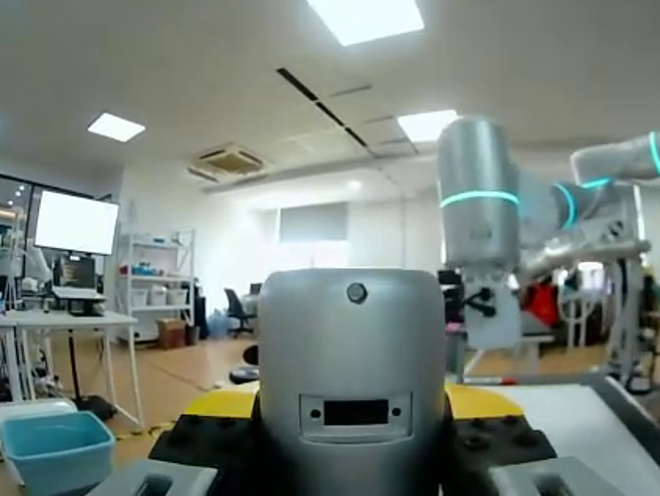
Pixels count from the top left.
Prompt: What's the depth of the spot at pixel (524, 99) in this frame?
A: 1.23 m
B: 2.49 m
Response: B

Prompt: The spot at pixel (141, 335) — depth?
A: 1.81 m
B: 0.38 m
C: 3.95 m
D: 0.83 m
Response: C

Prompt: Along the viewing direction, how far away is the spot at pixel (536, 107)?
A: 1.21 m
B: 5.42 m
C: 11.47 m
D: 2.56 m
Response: D

